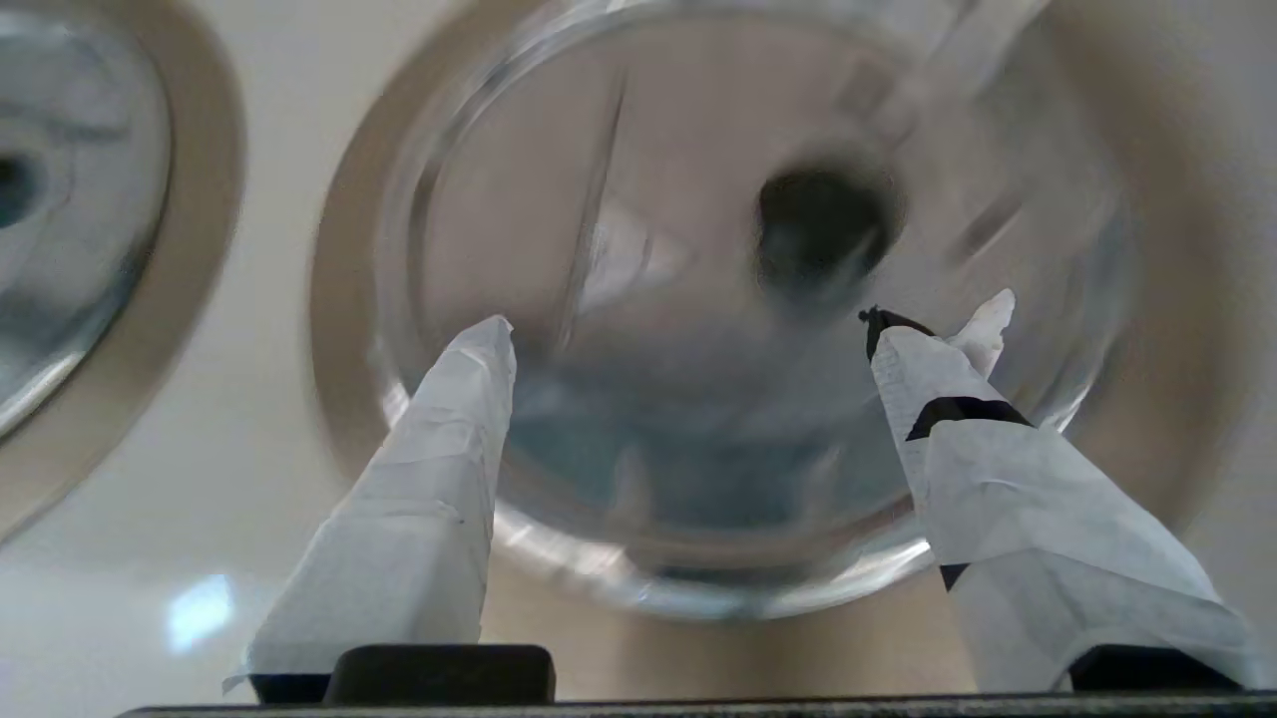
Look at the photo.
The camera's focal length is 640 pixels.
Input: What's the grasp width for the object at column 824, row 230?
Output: 5 cm
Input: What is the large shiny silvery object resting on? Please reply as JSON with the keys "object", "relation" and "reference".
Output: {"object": "large shiny silvery object", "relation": "on", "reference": "pale glossy surface"}
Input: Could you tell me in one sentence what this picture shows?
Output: Two gripper fingers wrapped in whitish tape reach over a shiny, round, silvery object on a pale glossy surface, with a similar object partly visible at the left edge.
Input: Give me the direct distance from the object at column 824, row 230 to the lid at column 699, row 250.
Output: 4 cm
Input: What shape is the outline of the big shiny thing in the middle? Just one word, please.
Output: Round
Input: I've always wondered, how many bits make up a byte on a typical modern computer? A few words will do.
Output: Eight bits
